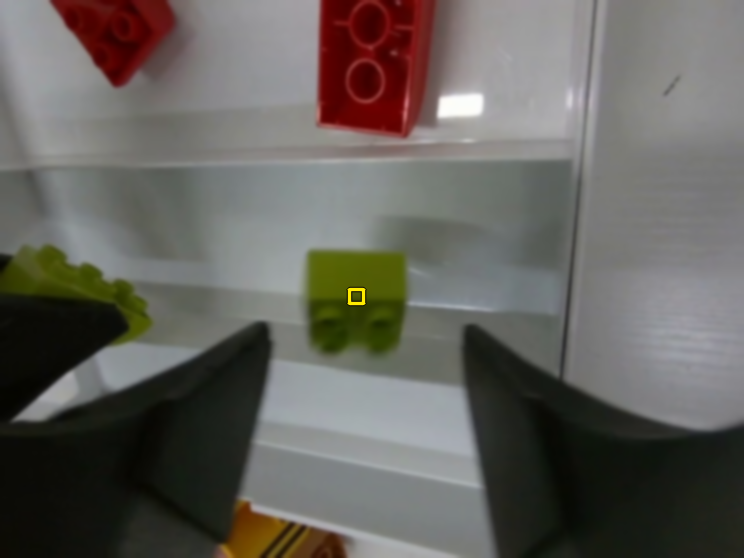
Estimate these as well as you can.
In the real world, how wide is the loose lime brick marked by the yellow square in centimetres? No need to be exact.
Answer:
3
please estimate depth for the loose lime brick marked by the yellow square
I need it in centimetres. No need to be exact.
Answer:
14
